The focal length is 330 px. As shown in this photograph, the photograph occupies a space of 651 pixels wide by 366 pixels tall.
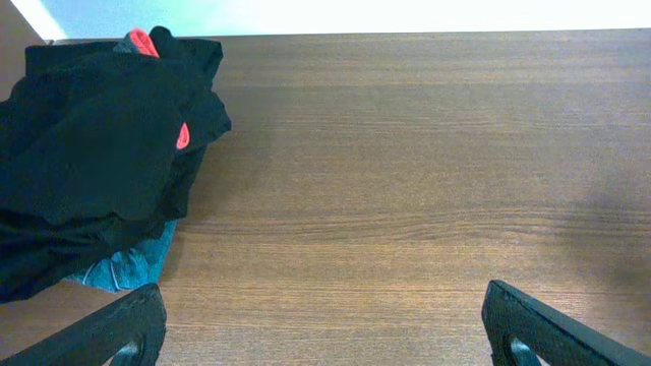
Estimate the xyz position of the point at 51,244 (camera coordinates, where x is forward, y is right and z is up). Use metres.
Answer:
(0.296, -0.250, -0.055)

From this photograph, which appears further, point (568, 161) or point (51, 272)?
point (568, 161)

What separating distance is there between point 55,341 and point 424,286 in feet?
1.169

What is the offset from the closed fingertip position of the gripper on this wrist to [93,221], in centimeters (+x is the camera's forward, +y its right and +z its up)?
(20.2, -21.1, 0.0)

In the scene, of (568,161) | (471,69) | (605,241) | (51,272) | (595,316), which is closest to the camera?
(51,272)

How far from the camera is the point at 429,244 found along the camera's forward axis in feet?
1.295

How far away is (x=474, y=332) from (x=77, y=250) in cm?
39.9

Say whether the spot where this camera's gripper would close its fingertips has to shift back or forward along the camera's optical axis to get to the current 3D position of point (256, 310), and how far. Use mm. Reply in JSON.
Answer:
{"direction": "forward", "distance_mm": 264}

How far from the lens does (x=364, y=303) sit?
360 millimetres

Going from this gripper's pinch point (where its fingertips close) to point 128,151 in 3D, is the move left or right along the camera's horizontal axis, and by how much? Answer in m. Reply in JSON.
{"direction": "left", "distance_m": 0.187}

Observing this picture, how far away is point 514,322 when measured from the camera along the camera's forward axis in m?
0.081

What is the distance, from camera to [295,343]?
341mm

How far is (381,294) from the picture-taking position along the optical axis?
0.365 metres

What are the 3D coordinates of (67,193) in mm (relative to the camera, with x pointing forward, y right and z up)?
(289, -229, -9)

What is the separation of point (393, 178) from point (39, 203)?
37.7 centimetres

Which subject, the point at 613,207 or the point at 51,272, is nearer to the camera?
the point at 51,272

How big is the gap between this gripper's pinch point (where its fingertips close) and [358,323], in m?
0.281

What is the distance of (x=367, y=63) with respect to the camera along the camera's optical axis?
57.4 centimetres

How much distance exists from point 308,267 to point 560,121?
0.435 metres

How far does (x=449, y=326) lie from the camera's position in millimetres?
346

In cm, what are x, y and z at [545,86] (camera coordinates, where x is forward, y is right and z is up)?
(53.4, 35.8, 15.8)

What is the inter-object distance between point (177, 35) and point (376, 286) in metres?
0.591

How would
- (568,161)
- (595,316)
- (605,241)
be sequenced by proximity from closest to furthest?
(595,316) → (605,241) → (568,161)

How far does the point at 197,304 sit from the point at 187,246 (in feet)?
0.240

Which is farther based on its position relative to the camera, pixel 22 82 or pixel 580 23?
pixel 580 23

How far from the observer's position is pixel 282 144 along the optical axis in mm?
481

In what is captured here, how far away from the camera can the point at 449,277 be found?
0.373 m
